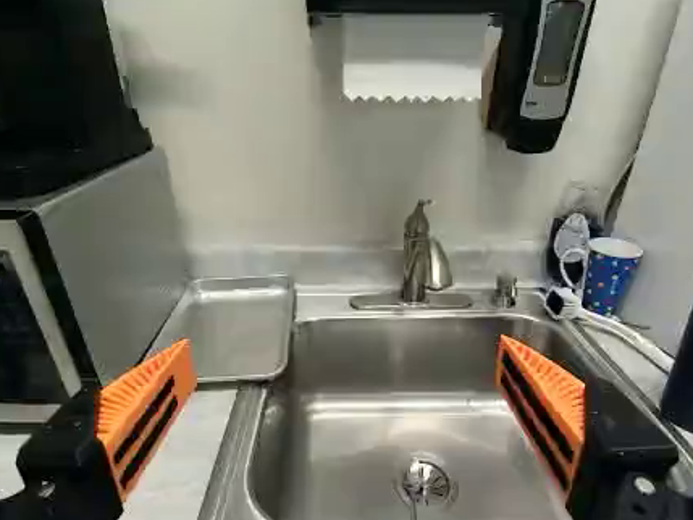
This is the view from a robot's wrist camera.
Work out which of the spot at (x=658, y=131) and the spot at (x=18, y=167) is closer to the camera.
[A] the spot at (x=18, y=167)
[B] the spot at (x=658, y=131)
A
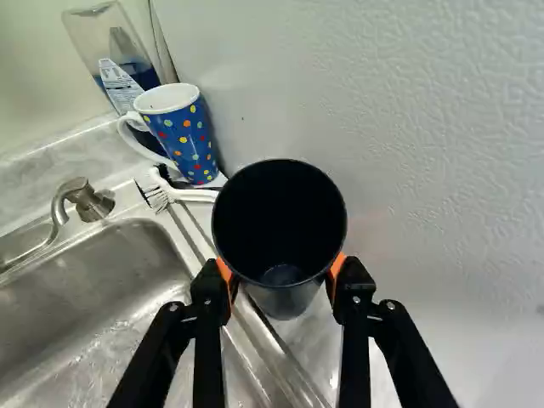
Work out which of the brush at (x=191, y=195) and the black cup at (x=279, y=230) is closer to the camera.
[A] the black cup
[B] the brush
A
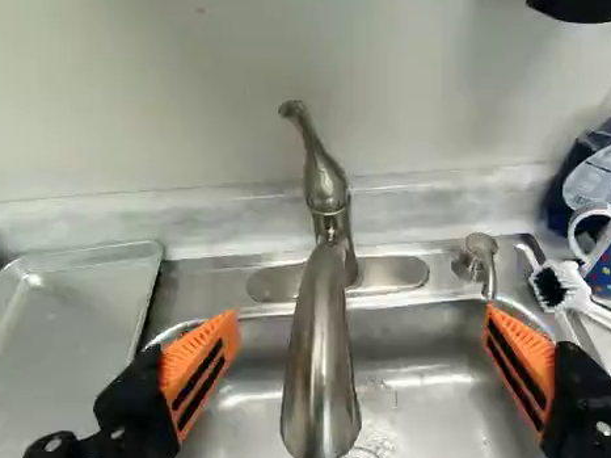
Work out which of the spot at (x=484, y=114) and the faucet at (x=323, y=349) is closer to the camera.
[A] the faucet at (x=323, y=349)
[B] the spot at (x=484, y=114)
A
